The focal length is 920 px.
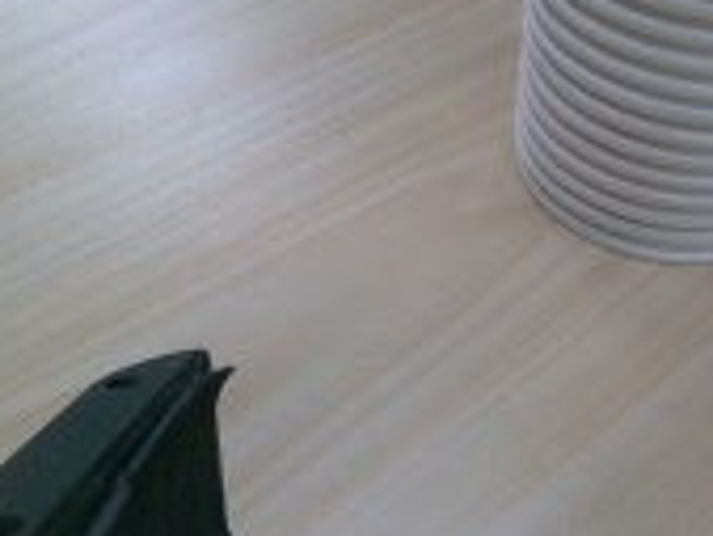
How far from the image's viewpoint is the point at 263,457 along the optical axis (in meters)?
0.17

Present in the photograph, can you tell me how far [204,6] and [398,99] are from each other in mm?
65

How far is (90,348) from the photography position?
185mm

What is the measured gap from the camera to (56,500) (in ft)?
0.23

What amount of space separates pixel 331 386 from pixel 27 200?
8.5 cm

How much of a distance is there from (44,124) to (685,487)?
0.17 m

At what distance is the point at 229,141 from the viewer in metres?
0.22

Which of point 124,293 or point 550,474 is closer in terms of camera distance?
point 550,474

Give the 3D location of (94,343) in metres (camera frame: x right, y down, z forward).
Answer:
(-0.050, 0.015, 0.186)

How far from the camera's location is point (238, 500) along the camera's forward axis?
6.32 inches

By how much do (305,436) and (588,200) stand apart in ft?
0.25

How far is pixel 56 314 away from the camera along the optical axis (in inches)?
7.52

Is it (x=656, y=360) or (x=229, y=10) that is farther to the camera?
(x=229, y=10)

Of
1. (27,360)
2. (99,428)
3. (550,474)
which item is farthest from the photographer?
(27,360)

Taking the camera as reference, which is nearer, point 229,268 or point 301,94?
point 229,268

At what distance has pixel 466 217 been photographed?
203 millimetres

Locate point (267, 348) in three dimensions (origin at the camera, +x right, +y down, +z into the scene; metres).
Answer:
(-0.017, 0.016, 0.183)

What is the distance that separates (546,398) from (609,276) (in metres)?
0.04

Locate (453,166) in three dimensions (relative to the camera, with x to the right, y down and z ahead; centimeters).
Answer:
(2.3, -2.3, 21.4)

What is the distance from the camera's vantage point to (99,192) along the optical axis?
214 mm

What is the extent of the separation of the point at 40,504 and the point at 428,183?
15.1 cm

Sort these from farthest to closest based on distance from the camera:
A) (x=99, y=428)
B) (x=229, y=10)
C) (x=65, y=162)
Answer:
(x=229, y=10)
(x=65, y=162)
(x=99, y=428)

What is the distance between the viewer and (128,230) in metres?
0.21
